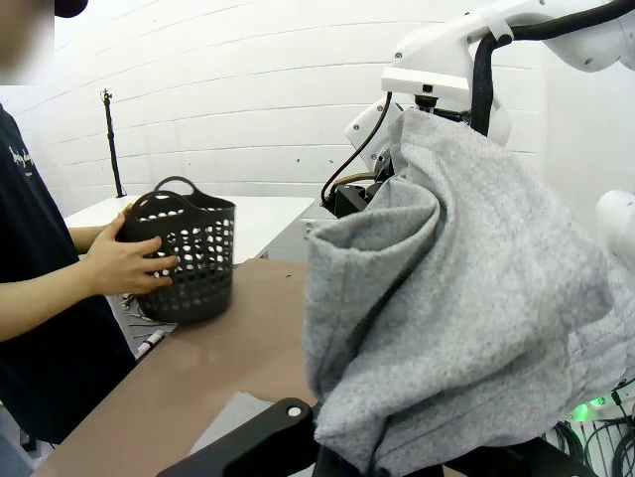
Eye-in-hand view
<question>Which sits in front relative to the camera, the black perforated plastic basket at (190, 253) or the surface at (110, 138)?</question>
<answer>black perforated plastic basket at (190, 253)</answer>
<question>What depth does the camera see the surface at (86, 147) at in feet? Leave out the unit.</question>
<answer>6.9</answer>
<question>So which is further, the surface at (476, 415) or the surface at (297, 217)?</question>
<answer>surface at (297, 217)</answer>
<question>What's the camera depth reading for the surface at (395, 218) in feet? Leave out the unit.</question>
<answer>0.3</answer>
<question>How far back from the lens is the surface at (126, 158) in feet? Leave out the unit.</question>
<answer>6.7</answer>
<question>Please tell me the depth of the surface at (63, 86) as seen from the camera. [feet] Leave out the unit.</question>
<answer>6.5</answer>
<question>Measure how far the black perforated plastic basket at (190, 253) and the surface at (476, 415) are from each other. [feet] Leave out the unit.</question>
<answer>1.9</answer>
